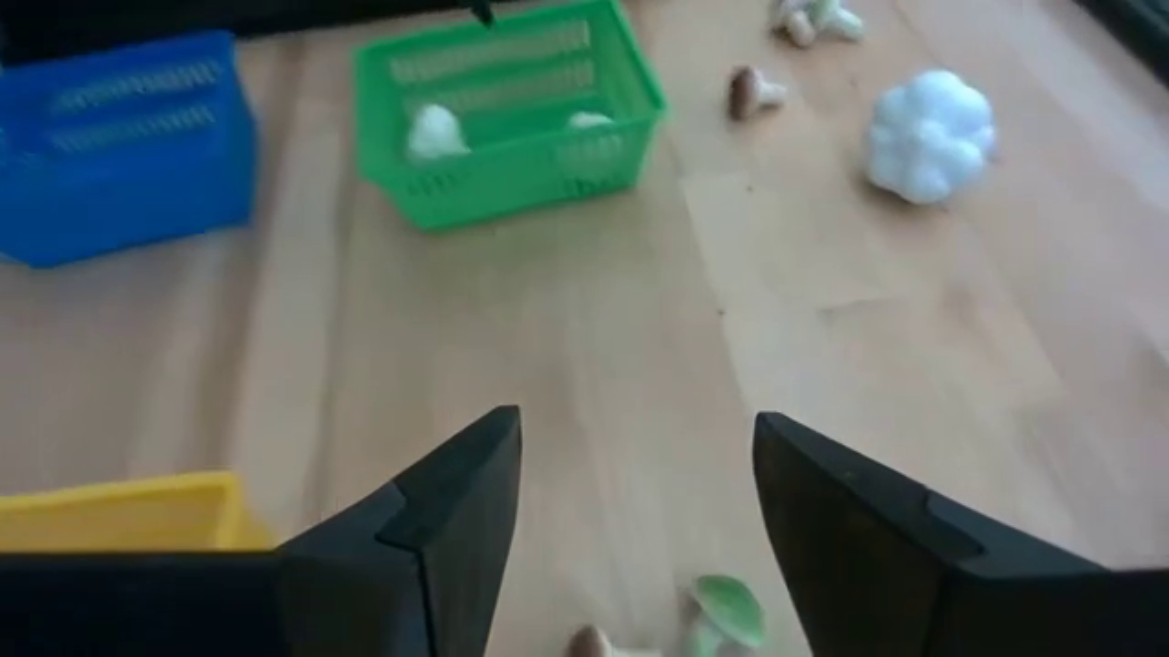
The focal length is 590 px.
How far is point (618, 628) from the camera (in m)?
0.22
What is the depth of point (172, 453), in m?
0.27
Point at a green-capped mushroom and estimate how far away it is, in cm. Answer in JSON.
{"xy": [727, 621], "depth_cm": 19.7}
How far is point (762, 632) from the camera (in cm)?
21.5
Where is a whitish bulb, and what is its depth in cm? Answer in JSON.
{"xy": [435, 134], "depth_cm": 32.3}
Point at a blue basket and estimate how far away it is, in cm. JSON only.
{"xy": [128, 125], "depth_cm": 37.1}
